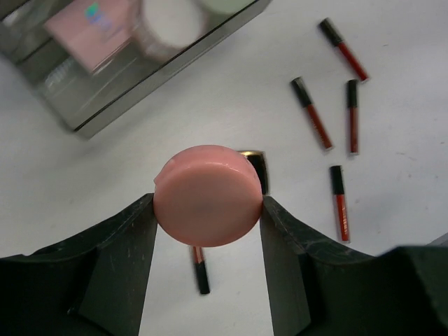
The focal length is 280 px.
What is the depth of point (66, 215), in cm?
29.0
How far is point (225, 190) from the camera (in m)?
0.132
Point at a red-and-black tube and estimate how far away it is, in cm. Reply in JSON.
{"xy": [327, 27], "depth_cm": 37.1}
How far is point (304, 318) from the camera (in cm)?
7.0
